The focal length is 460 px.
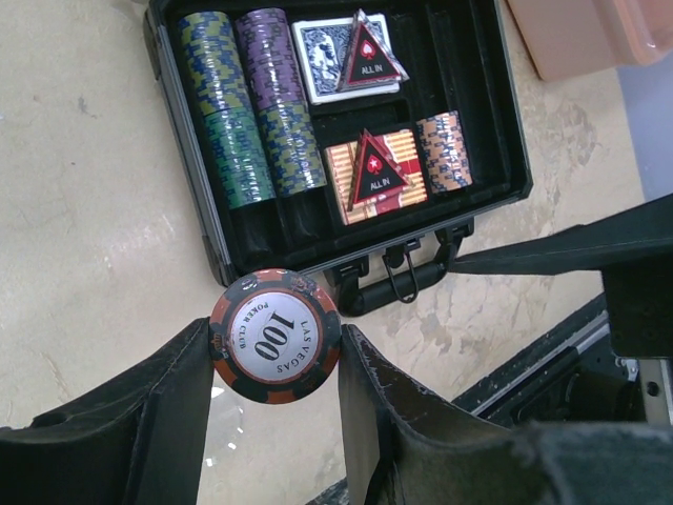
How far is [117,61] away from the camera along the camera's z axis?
316 millimetres

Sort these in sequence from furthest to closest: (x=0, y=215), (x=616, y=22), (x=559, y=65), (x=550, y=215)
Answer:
(x=550, y=215) > (x=559, y=65) > (x=616, y=22) > (x=0, y=215)

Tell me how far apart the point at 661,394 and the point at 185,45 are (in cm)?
33.0

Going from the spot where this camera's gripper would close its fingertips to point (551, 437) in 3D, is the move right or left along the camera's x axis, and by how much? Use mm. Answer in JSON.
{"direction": "right", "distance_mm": 36}

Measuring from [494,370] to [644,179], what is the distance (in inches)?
15.88

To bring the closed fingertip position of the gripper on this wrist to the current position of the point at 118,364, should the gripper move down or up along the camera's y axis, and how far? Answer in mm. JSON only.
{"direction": "down", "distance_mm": 57}

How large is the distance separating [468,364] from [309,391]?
441 mm

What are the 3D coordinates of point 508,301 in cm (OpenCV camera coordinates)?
(19.0, 5.5, 52.2)

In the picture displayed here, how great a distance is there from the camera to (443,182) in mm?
421

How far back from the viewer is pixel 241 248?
35.1 cm

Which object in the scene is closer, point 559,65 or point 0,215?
point 0,215

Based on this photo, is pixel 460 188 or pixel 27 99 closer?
pixel 27 99

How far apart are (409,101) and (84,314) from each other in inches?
12.78

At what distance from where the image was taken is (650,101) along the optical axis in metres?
0.644

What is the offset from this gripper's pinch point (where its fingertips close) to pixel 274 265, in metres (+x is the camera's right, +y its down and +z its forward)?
(-0.028, -0.015, 0.192)

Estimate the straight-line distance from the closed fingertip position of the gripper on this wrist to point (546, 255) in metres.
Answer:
0.102

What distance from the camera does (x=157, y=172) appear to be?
331mm

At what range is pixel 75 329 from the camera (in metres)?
0.304

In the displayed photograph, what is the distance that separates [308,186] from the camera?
0.343 meters

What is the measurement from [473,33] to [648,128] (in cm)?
36.8

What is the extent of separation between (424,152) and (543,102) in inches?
8.52

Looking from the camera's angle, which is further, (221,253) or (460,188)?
(460,188)

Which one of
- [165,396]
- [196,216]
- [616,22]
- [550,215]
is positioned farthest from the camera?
[550,215]

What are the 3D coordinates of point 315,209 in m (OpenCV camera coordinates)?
(-0.018, -0.036, 0.382)

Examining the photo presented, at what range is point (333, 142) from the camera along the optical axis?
1.246 feet

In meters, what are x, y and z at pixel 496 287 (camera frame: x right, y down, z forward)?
(0.175, 0.039, 0.513)

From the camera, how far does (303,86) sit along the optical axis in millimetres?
349
